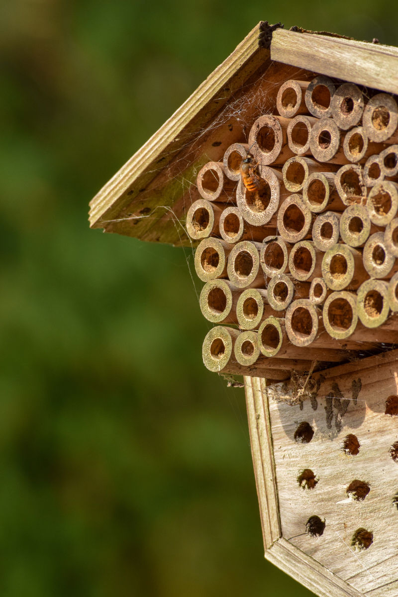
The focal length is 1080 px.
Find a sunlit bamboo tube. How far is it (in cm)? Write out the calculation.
Pixel: (288, 349)
Opposite edges: (258, 334), (352, 357)
Size in the image = sqrt((352 - 258)^2 + (357 - 334)^2) = 97 px
True size: about 2.9 cm
Depth = focal length * true size / size in the image = 1080 * 2.9 / 97 = 32.3 cm
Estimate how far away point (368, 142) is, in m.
0.301
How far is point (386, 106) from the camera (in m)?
0.295
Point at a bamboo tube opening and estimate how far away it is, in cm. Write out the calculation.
Pixel: (373, 302)
Opposite edges: (371, 327), (373, 280)
Size in the image = sqrt((373 - 371)^2 + (327 - 280)^2) = 47 px
True size: about 1.3 cm
Depth = focal length * true size / size in the image = 1080 * 1.3 / 47 = 29.9 cm
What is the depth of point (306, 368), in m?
0.346
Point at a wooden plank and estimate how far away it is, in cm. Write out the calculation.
Pixel: (263, 457)
Opposite edges: (253, 378), (271, 544)
Size in the image = sqrt((271 - 253)^2 + (544 - 378)^2) = 167 px
True size: about 5.8 cm
Depth = focal length * true size / size in the image = 1080 * 5.8 / 167 = 37.5 cm
